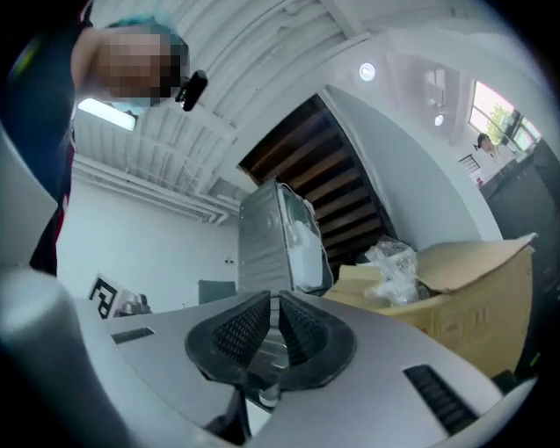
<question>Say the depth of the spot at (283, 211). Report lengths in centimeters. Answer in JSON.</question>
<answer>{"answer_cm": 88.7}</answer>
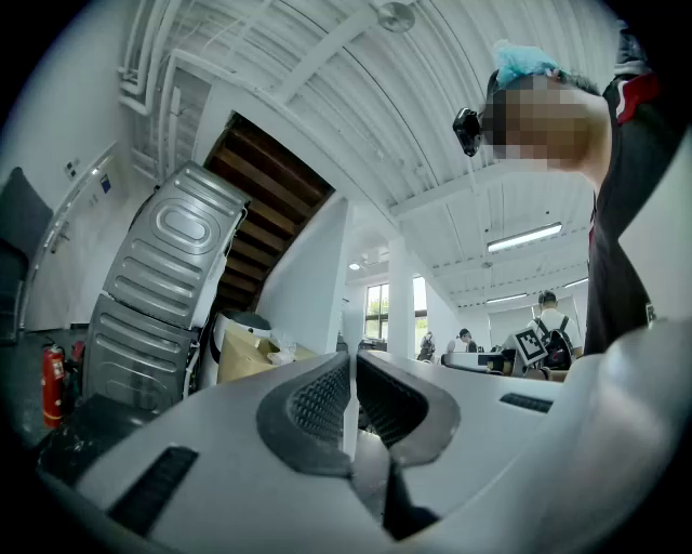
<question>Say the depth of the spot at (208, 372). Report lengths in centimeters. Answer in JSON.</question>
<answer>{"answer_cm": 97.2}</answer>
